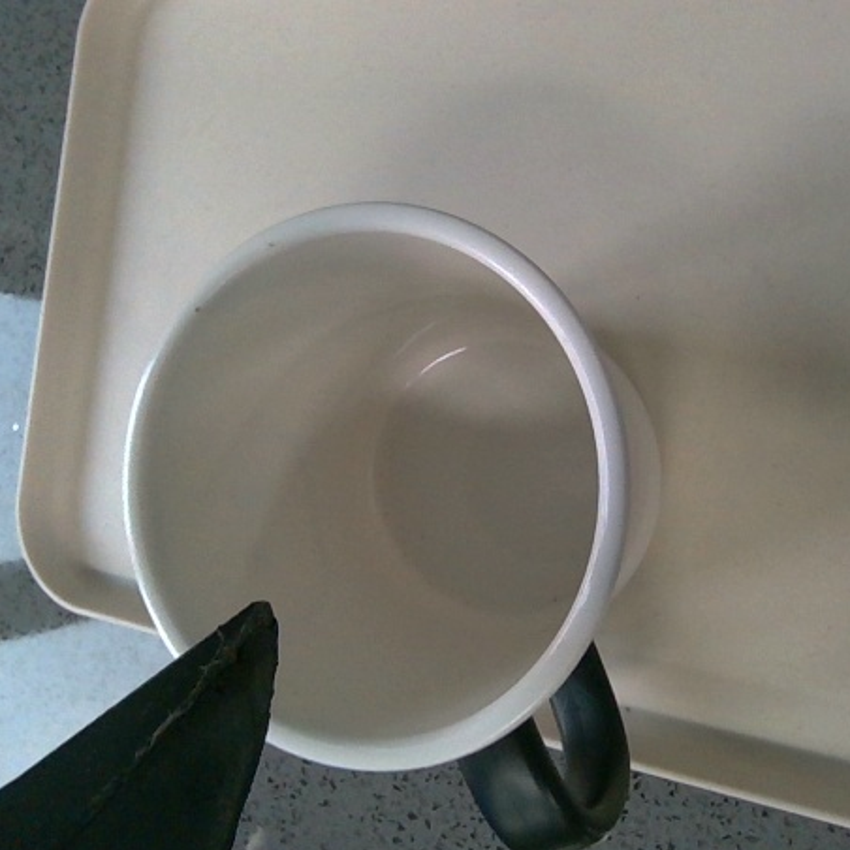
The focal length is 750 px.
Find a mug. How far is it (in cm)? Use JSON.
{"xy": [386, 442], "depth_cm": 21.6}
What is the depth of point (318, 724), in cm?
13.0
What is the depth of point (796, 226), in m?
0.19
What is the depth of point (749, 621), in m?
0.19
